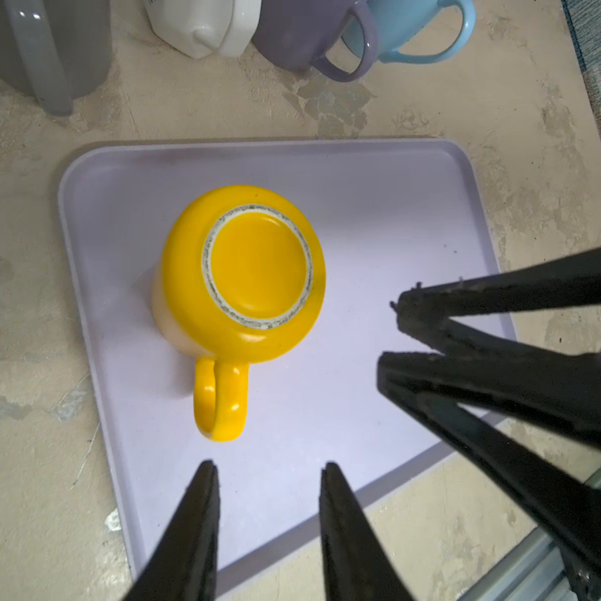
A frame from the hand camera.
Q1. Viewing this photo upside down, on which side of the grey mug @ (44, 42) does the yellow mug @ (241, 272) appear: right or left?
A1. left

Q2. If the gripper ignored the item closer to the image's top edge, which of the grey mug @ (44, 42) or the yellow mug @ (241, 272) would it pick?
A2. the yellow mug

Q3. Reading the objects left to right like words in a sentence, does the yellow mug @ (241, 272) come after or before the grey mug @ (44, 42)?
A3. after

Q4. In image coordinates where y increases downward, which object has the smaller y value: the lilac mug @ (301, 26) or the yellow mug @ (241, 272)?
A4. the lilac mug

